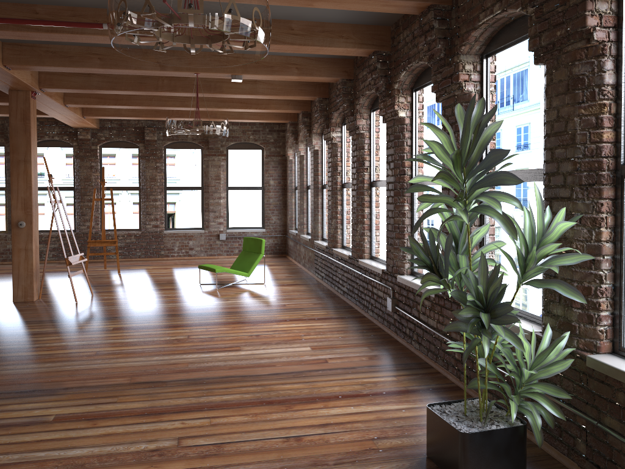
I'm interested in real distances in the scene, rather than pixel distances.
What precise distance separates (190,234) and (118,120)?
3.14 m

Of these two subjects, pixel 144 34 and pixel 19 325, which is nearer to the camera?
pixel 144 34

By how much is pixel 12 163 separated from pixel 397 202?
565 centimetres

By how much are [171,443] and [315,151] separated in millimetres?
7285

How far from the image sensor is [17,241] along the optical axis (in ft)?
25.8

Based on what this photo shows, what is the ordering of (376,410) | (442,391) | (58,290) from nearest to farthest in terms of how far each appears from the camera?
(376,410), (442,391), (58,290)

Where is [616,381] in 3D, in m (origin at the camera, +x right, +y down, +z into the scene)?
(1.55, 0.88, 2.77)

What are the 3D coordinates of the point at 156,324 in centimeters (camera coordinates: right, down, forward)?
(-189, 139, 654)

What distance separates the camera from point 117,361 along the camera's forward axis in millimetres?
5097

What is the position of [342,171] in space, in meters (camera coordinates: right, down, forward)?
(0.48, -0.60, 8.70)

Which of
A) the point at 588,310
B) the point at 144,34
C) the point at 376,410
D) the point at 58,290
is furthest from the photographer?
the point at 58,290

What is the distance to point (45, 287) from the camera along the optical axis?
917 cm

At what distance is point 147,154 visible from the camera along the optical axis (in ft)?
42.0

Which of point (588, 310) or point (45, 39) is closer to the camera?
point (588, 310)

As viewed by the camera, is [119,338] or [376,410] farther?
[119,338]

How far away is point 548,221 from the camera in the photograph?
294 cm

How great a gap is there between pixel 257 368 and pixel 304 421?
3.98 feet

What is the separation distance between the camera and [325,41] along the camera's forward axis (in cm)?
573

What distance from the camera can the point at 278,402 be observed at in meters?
4.10

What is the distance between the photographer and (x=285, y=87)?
28.2 ft

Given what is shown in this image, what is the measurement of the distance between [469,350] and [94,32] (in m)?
4.54

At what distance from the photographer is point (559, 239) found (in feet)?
10.5

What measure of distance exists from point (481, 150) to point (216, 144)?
35.3 ft
